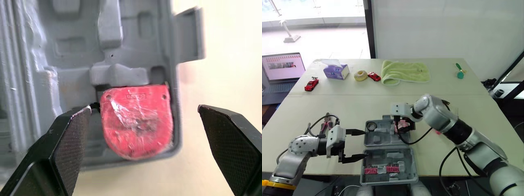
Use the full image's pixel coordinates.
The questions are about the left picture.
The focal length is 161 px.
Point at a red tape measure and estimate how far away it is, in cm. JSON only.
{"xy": [137, 120], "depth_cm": 12.5}
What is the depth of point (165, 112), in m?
0.131
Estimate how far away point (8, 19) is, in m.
0.115
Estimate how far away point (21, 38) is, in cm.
12.1
